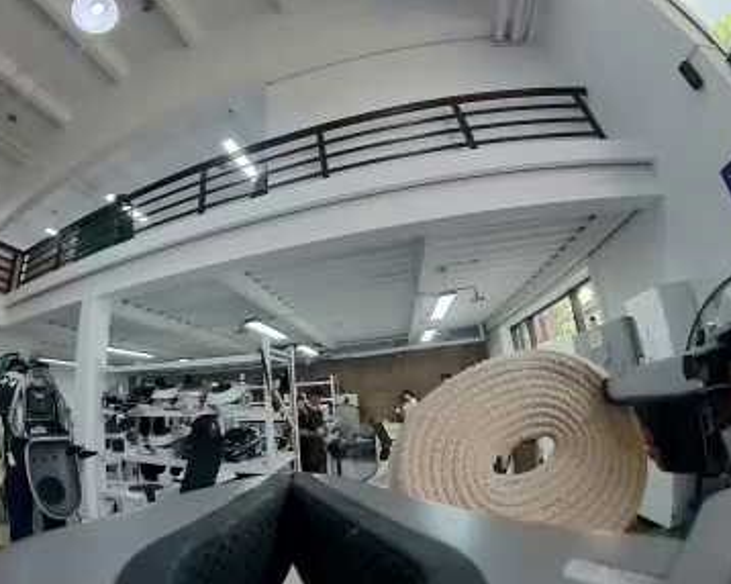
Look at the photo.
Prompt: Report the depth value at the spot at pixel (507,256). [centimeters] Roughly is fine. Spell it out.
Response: three hundred sixty-six centimetres

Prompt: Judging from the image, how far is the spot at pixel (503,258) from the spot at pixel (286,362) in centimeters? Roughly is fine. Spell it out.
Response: two hundred seventy-eight centimetres

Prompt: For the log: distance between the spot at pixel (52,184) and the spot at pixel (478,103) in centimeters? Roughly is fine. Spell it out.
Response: five hundred seventy-two centimetres

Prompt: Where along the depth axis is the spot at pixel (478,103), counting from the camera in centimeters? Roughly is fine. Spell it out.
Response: two hundred sixty-three centimetres

